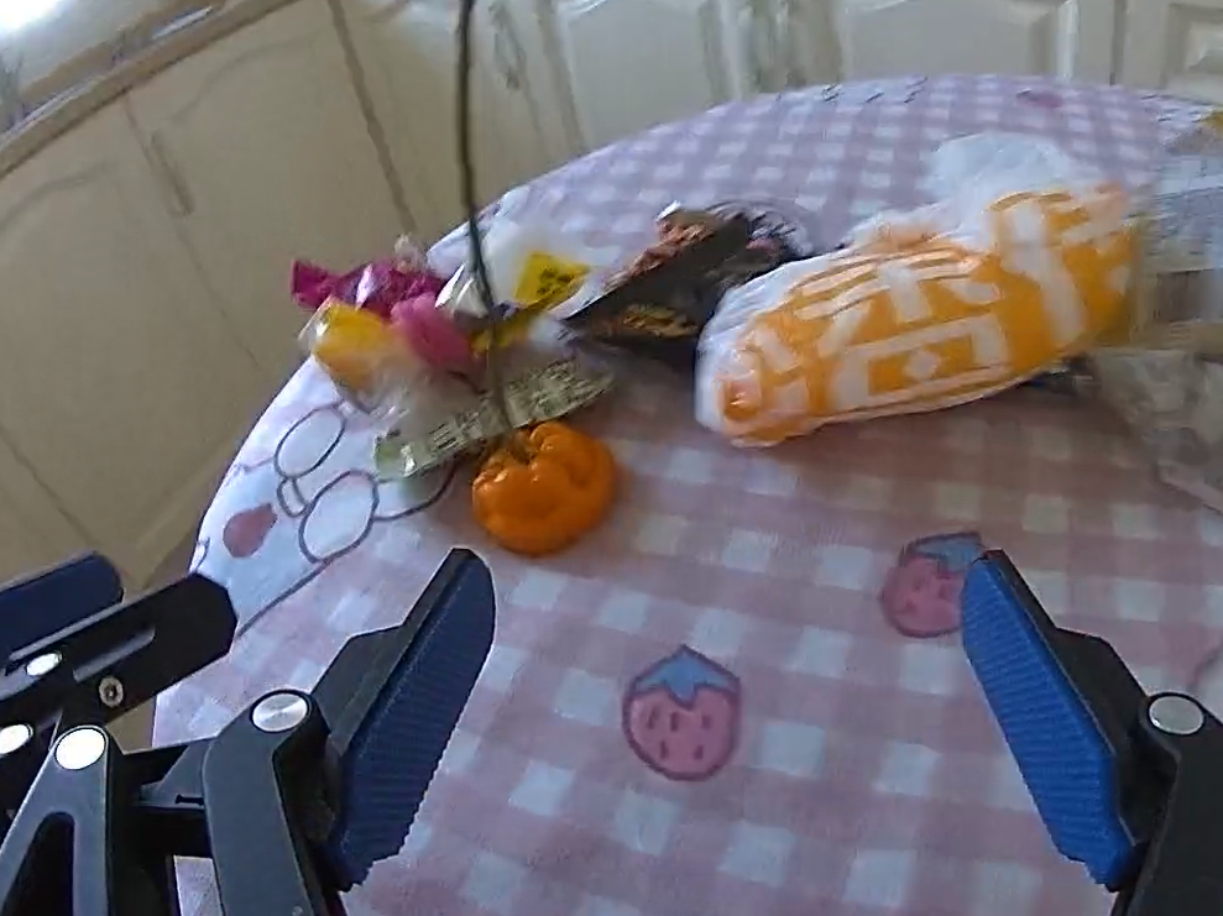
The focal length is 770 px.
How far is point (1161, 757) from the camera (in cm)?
6.3
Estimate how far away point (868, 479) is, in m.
0.202
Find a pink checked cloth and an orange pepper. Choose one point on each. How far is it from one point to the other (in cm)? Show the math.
Pink checked cloth: pixel (728, 889), depth ≈ 12.3 cm
Orange pepper: pixel (543, 498), depth ≈ 19.4 cm
Gap across the image ≈ 8.2 cm
Depth gap = 19.4 - 12.3 = 7.1 cm
Total distance = sqrt(gap across the image^2 + depth gap^2) = sqrt(8.2^2 + 7.1^2) = 10.8 cm
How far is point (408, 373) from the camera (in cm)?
22.7
